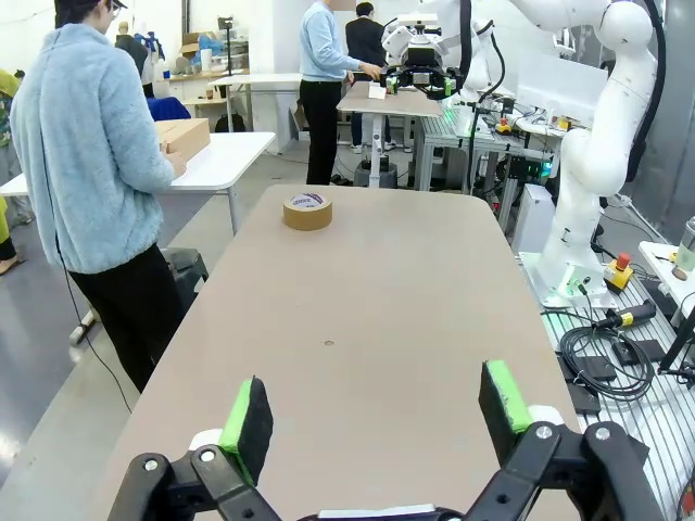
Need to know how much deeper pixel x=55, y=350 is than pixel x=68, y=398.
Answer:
220 mm
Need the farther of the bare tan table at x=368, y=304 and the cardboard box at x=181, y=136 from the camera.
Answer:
The cardboard box
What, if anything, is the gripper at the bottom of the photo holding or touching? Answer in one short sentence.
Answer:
The gripper isn't holding anything.
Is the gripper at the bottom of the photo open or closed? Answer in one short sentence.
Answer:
The gripper is open.
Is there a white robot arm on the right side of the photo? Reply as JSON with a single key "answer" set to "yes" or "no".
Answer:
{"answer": "yes"}
